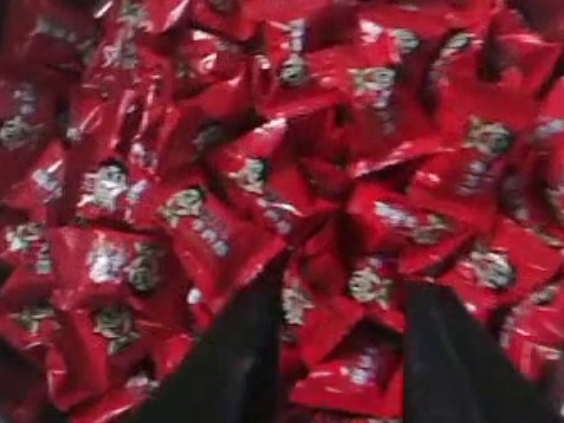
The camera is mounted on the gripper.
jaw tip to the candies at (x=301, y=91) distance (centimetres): 15.6
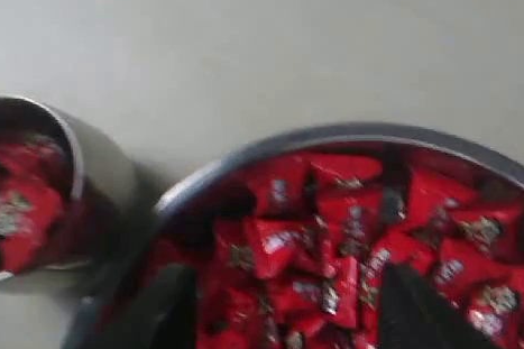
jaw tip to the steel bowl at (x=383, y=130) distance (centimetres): 11.8
